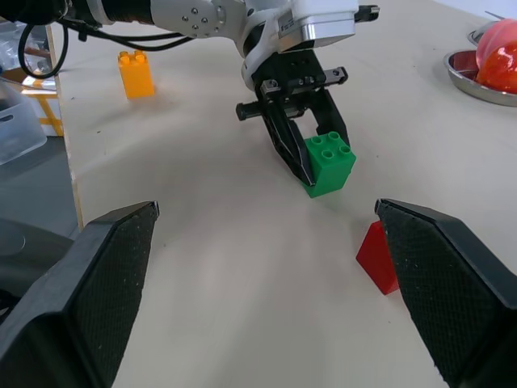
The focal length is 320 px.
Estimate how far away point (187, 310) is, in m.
0.19
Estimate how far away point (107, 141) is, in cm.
30.3
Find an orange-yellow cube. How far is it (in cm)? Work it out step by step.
Position in the image: (135, 73)
Edges: (121, 77), (150, 70)
Size in pixels = √((150 - 121)² + (77 - 70)²) = 30 px
Actual size ≈ 3.1 cm
Depth = focal length × actual size / size in pixels = 320 × 3.1 / 30 = 33.1 cm
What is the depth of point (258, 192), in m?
0.26
